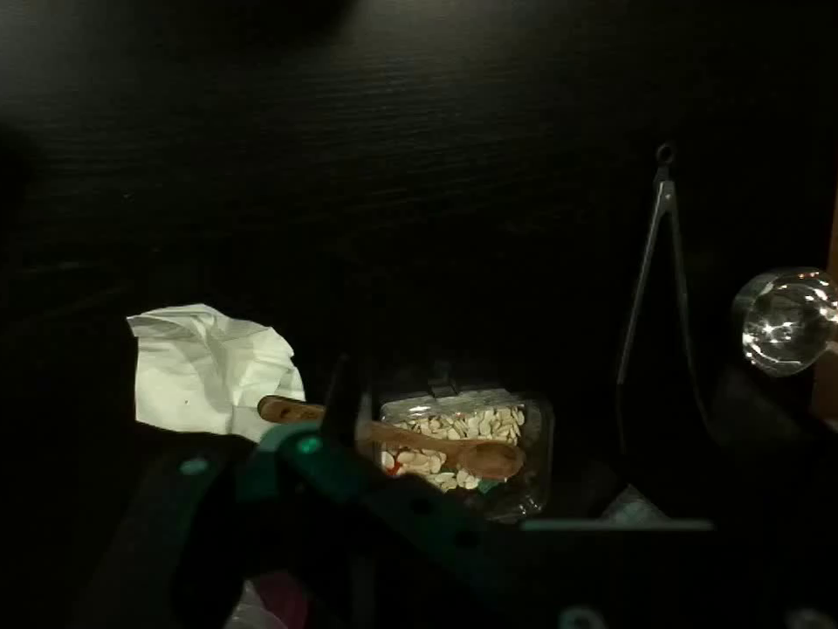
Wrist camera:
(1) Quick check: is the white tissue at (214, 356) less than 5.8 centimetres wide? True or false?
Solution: False
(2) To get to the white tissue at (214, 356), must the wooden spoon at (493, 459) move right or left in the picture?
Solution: Left
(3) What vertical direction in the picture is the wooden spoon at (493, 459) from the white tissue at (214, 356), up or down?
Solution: Down
